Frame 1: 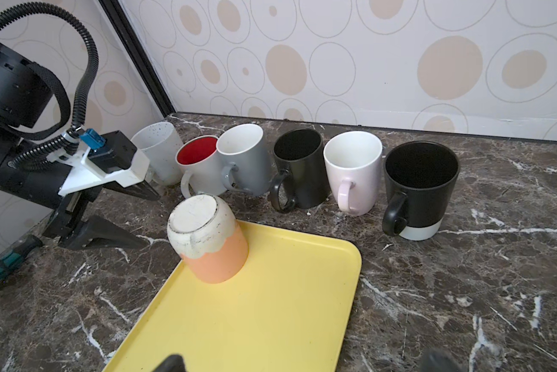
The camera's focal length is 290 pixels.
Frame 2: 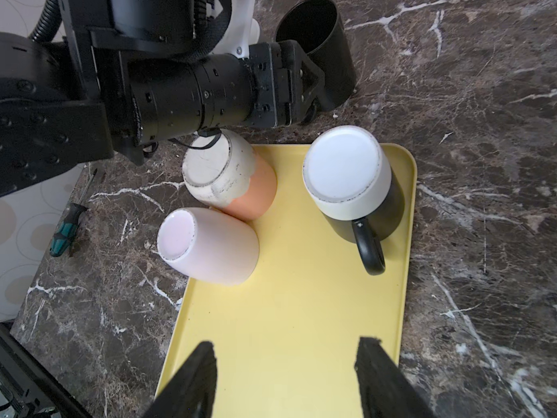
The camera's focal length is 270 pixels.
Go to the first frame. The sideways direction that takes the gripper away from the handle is left.
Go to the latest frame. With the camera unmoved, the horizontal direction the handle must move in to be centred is left.
